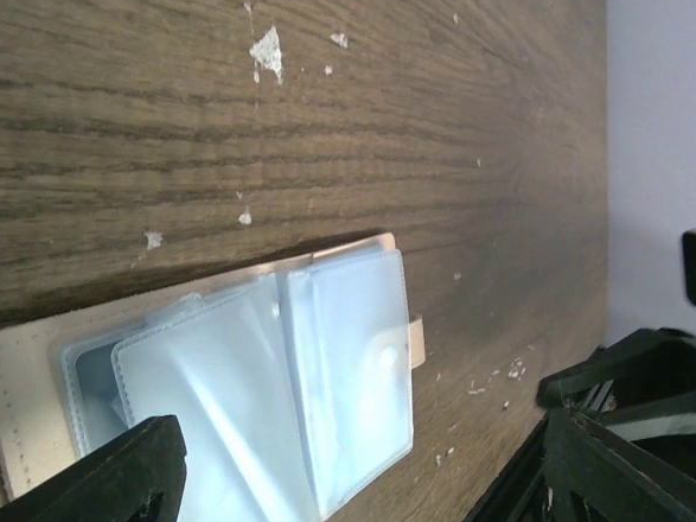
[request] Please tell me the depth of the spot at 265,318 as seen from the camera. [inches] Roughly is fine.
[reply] 6
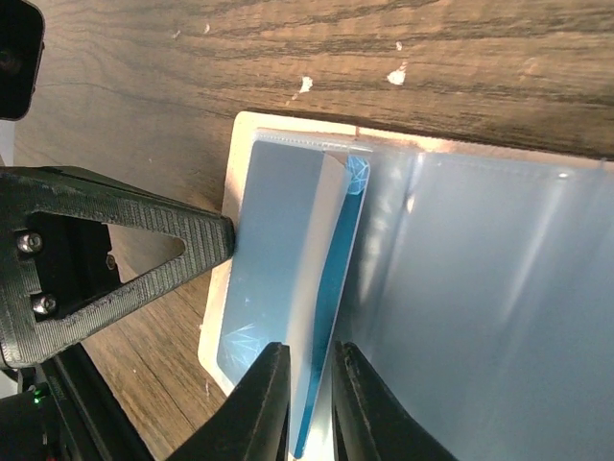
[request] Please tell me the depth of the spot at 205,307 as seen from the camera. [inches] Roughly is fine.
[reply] 6
